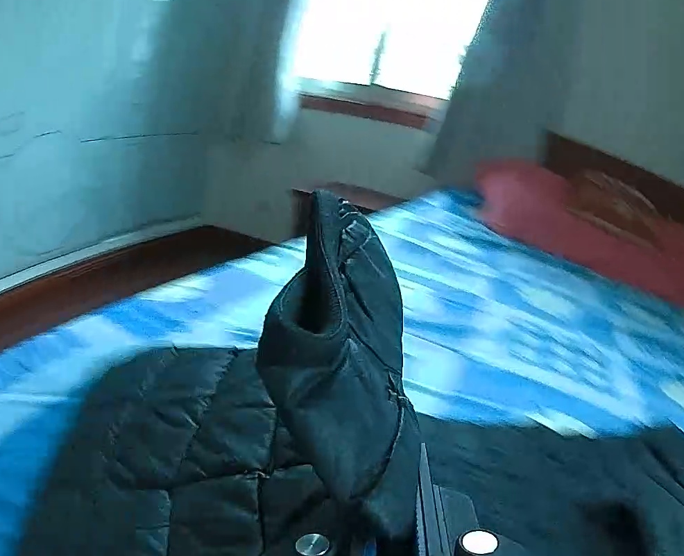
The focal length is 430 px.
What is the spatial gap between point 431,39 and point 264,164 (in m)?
1.005

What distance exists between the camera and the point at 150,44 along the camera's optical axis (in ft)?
5.162

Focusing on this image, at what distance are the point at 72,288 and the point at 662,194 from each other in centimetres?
240.0

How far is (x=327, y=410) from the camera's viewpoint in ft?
0.262

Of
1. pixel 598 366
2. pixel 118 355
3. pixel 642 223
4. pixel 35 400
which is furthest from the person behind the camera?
pixel 642 223

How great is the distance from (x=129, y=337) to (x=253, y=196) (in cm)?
184.0

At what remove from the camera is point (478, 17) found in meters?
1.409

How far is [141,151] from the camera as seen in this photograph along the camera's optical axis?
179.1cm

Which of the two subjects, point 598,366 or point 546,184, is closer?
point 598,366

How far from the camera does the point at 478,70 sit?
4.718 ft

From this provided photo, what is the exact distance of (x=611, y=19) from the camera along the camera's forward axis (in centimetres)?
125.6

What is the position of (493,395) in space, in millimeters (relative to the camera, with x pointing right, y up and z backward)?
(152, -115, -394)

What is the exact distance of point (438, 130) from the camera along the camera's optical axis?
1.561 meters

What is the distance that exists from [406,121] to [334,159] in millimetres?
371

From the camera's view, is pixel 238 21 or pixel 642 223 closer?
pixel 642 223

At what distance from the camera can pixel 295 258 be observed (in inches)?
25.53

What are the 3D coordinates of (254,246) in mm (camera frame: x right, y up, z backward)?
(-447, 171, -2156)
